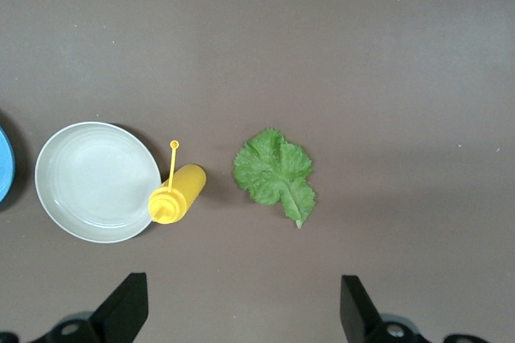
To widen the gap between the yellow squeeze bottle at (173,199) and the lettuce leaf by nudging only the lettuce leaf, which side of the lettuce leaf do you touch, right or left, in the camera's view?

left

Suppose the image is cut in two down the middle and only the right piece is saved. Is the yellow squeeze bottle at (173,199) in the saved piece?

no

